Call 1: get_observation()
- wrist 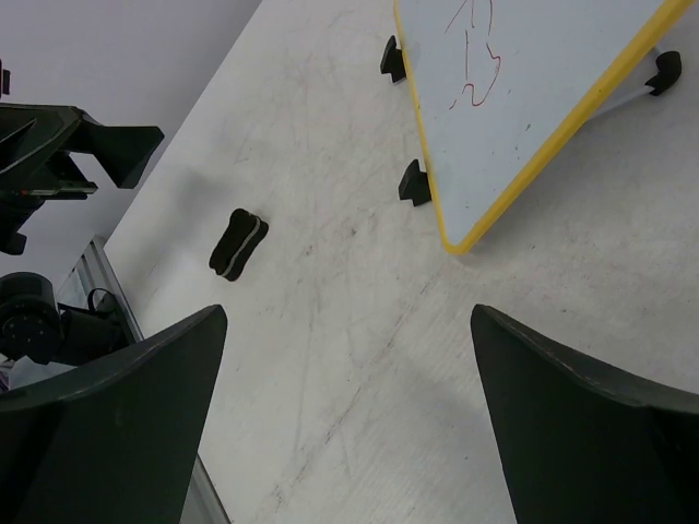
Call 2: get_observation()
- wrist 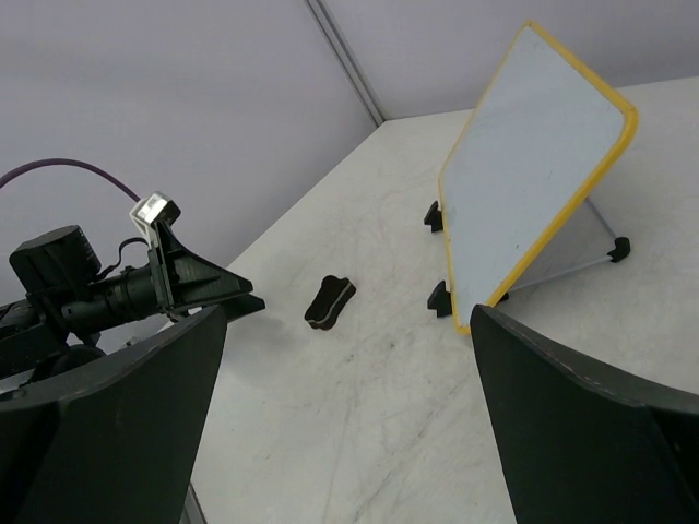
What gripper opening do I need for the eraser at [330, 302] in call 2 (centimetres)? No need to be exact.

around 4 centimeters

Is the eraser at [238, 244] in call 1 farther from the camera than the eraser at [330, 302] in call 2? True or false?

false

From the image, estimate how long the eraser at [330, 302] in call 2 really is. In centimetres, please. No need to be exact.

around 7 centimeters

